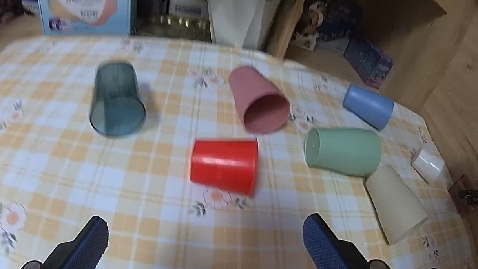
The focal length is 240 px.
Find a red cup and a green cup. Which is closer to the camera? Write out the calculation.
Red cup: at (226, 165), depth ≈ 23.9 cm
Green cup: at (353, 152), depth ≈ 28.5 cm
Comparison: 23.9 < 28.5
Closer: red cup
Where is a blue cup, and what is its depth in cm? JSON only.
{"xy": [372, 106], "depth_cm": 40.3}
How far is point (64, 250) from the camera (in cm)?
7.7
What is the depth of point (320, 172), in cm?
32.0
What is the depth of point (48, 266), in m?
0.066
